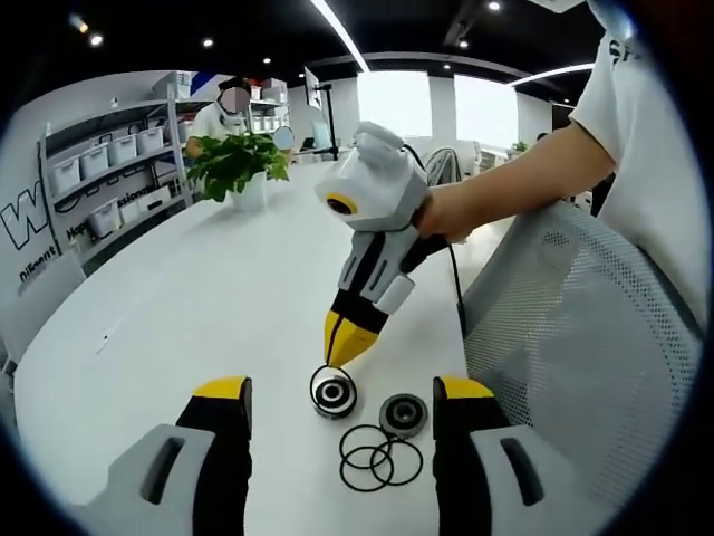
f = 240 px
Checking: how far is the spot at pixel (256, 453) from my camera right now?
15.3cm
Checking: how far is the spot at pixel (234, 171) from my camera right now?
65.2cm
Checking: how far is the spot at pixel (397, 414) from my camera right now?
17.0cm
